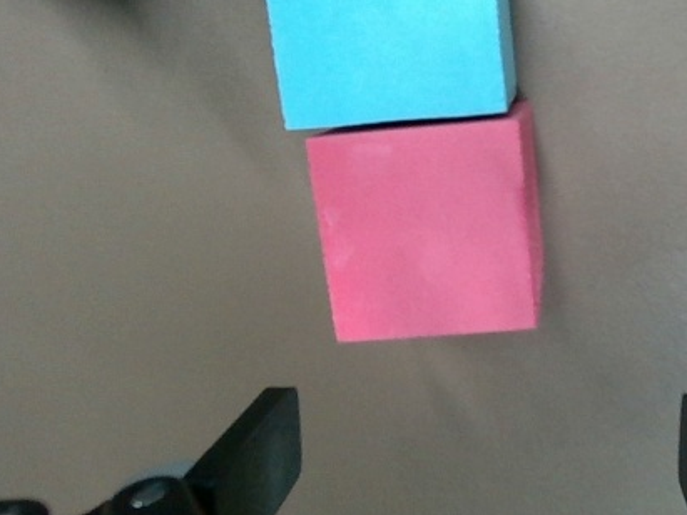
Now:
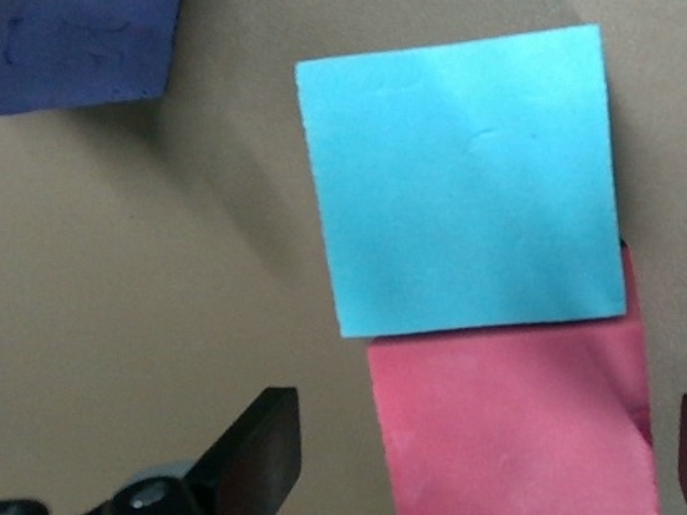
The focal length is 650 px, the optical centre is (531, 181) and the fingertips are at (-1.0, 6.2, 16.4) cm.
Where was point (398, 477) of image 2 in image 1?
[330, 247]
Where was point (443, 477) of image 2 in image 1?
[365, 247]
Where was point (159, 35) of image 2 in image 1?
out of view
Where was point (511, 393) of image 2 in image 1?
[419, 177]
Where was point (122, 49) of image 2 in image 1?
out of view
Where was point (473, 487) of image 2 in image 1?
[389, 255]
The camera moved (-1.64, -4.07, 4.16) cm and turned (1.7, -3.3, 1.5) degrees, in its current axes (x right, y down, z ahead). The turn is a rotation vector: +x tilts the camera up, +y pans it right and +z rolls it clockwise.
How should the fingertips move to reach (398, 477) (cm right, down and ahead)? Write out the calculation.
In image 1: (330, 247)
Lens distortion: small
With the camera's turn undone = (330, 247) rotated by (-1.7, 3.3, -1.5) degrees = (372, 270)
Parallax in y = 270 - 477 = -207 px
Pixels from centre = 270 - 181 = 89 px
Depth = (focal length * move down - pixels from centre * move ahead) / parallax = (650 * (-4.07) - 89 * 4.16) / (-207) = (-2645.5 - 370.24) / (-207) = -3015.74 / (-207) = 14.6 cm
Right of the camera = (x - centre x) * depth / focal length = (398 - 531) * 14.6 / 650 = -3.0 cm
Down from the camera = (y - centre y) * depth / focal length = (477 - 181) * 14.6 / 650 = 6.6 cm
From the fingertips = (right, down, depth) - fingertips = (-3.0, 6.6, 14.6) - (-1.0, 6.2, 16.4) = (-2.0, 0.4, -1.8) cm
Between the fingers? yes
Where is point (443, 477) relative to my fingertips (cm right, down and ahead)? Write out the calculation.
In image 1: (365, 247)
Lens distortion: small
With the camera's turn undone = (365, 247) rotated by (-1.7, 3.3, -1.5) degrees = (406, 269)
Parallax in y = 269 - 477 = -208 px
Pixels from centre = 269 - 181 = 88 px
Depth = (focal length * move down - pixels from centre * move ahead) / parallax = (650 * (-4.07) - 88 * 4.16) / (-208) = (-2645.5 - 366.08) / (-208) = -3011.58 / (-208) = 14.5 cm
Right of the camera = (x - centre x) * depth / focal length = (443 - 531) * 14.5 / 650 = -2.0 cm
Down from the camera = (y - centre y) * depth / focal length = (477 - 181) * 14.5 / 650 = 6.6 cm
From the fingertips = (right, down, depth) - fingertips = (-2.0, 6.6, 14.5) - (-1.0, 6.2, 16.4) = (-1.0, 0.4, -1.9) cm
Between the fingers? yes
